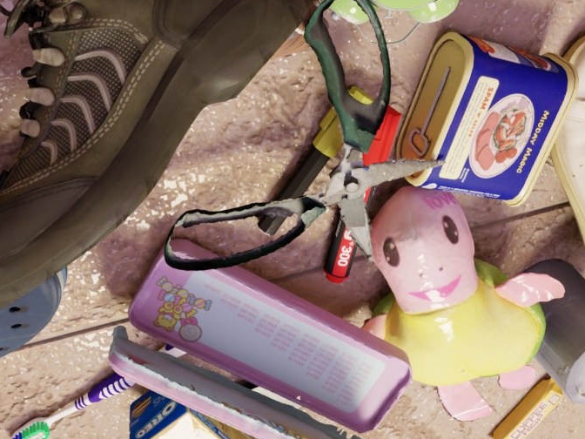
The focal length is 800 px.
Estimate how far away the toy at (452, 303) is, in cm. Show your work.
Opposite edges: (372, 240), (537, 375)
Physical span ≈ 17.2 cm
Span in pixels = √((537 - 372)² + (375 - 240)²) = 213 px
Distance = focal length · physical span / span in pixels = 800 · 17.2 / 213 = 64.6 cm
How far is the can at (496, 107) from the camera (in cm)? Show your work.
Opposite edges: (408, 107), (555, 140)
Physical span ≈ 10.9 cm
Span in pixels = √((555 - 408)² + (140 - 107)²) = 151 px
Distance = focal length · physical span / span in pixels = 800 · 10.9 / 151 = 57.7 cm
